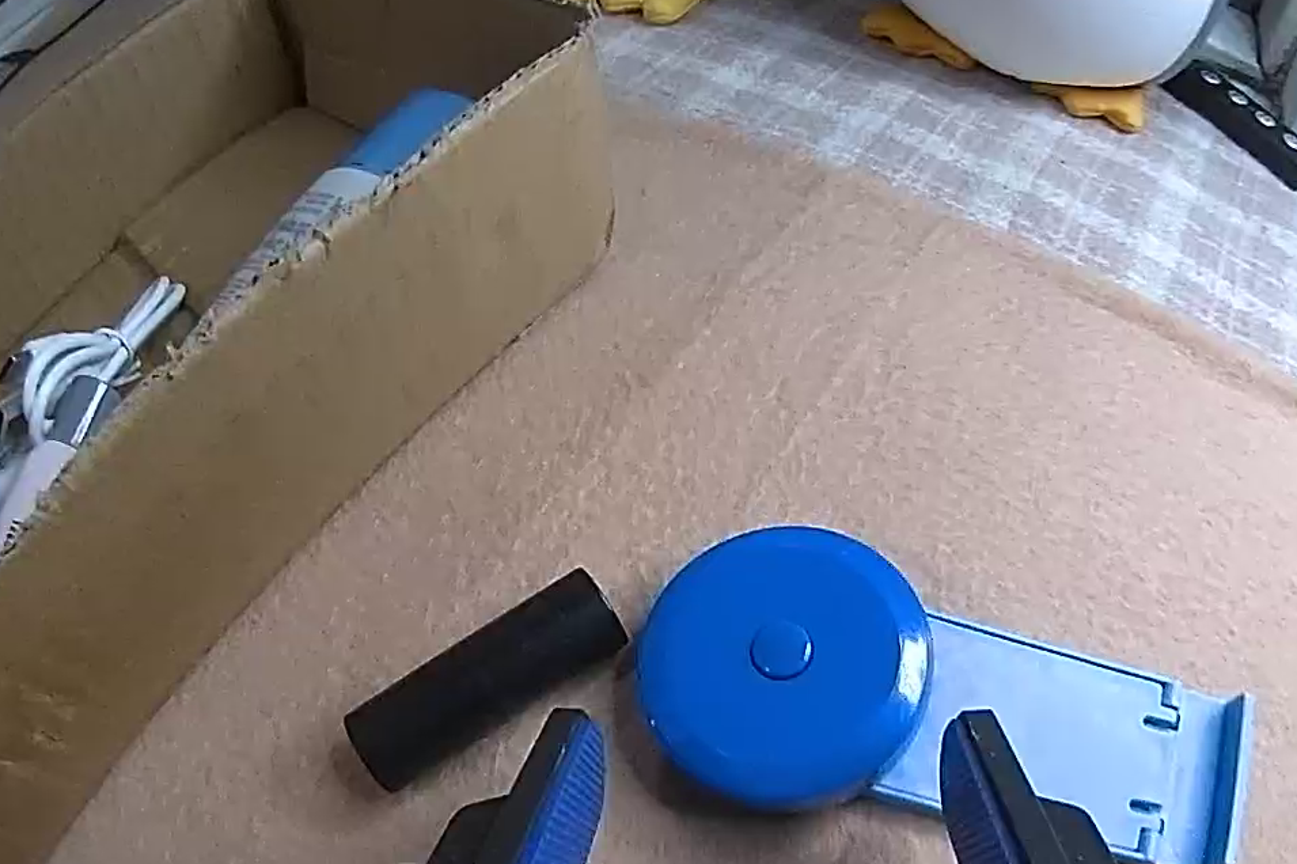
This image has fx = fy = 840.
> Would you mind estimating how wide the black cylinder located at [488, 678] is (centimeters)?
Approx. 1.6 cm
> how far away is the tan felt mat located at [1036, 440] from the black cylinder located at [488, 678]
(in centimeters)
Approx. 12.4 cm
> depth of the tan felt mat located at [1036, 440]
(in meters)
Approx. 0.179 m
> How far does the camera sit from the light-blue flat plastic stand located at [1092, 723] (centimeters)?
Approx. 14.3 cm
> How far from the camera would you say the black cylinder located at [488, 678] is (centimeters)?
Approx. 13.4 cm
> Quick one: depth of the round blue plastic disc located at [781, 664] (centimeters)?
Approx. 13.5 cm
